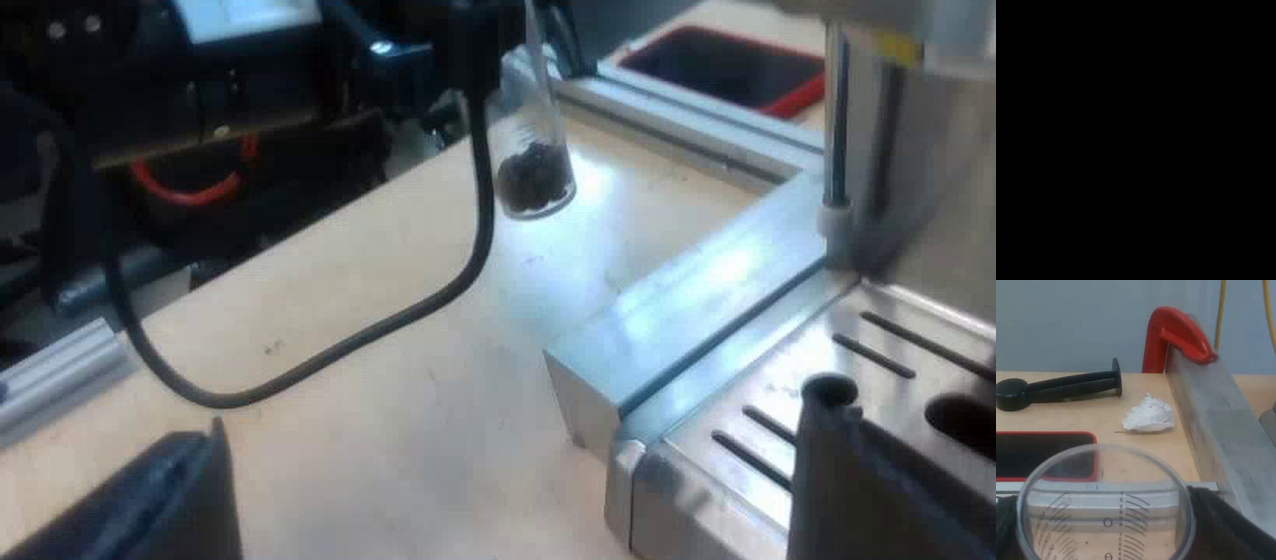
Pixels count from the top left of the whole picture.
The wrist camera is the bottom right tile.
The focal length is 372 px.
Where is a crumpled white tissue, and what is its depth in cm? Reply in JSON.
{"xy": [1150, 414], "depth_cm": 39.0}
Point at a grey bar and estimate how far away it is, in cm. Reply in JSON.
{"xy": [1223, 422], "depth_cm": 33.9}
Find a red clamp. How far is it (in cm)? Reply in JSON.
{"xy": [1171, 335], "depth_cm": 46.2}
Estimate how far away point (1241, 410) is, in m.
0.353
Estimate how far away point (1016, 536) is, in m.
0.103
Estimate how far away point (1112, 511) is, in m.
0.146
